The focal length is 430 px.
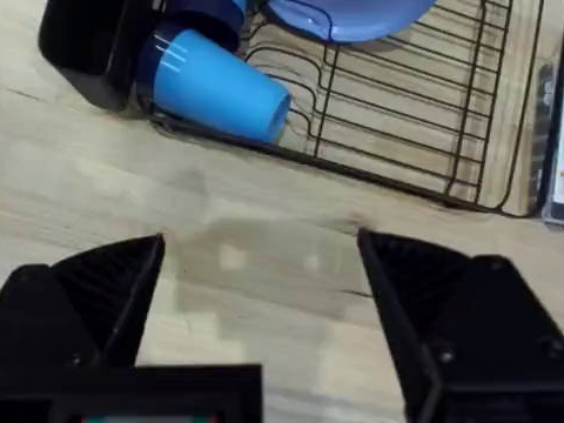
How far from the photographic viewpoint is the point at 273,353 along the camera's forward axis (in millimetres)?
443

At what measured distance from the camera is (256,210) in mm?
449

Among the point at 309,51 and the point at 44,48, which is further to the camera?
the point at 309,51

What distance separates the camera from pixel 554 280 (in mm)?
513

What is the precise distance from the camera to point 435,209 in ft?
1.603

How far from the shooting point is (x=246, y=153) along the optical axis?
1.479 feet

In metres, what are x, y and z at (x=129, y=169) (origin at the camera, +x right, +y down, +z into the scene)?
(-0.154, -0.042, 0.426)

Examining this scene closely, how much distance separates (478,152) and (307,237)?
0.737 feet

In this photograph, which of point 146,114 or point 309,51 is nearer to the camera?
point 146,114

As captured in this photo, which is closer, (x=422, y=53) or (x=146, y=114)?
(x=146, y=114)

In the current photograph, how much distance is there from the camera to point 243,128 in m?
0.355

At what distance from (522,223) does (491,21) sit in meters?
0.241

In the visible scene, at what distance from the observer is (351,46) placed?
19.04 inches

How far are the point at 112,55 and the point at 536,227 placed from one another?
0.482 metres

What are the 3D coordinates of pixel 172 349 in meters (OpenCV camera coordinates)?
(-0.110, 0.137, 0.424)

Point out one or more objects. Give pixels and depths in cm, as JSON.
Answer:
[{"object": "caddy", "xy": [92, 47], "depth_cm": 36.4}]

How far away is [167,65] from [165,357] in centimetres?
27.7

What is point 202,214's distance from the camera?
438mm
